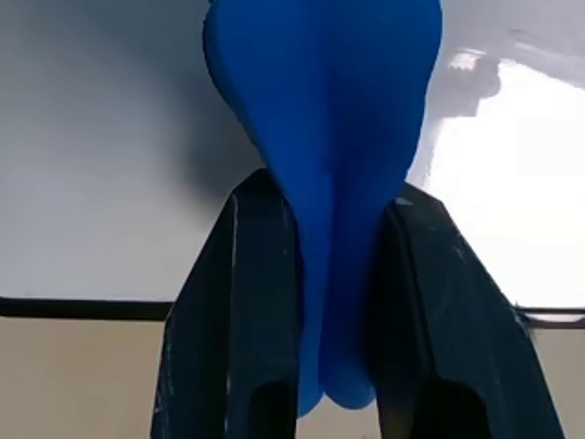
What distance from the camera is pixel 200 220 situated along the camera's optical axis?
0.494ft

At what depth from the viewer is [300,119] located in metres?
0.104

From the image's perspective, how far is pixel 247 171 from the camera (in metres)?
0.145

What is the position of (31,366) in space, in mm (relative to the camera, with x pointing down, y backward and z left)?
(33, -163, 58)

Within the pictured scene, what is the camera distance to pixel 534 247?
15.6 cm

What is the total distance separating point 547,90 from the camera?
0.136m

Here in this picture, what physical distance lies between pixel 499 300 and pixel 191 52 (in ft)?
0.235

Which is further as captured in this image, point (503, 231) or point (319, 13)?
point (503, 231)

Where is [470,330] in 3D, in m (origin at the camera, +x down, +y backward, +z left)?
(0.013, -0.088, -0.021)

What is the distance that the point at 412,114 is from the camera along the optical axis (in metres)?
0.105

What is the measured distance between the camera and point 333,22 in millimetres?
100

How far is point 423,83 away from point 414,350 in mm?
39

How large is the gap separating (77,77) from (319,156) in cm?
5.3

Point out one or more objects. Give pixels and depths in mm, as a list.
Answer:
- eraser (326, 103): 104 mm

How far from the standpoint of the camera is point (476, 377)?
0.272 feet

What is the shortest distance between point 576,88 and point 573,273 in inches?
1.75

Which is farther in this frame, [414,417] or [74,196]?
[74,196]
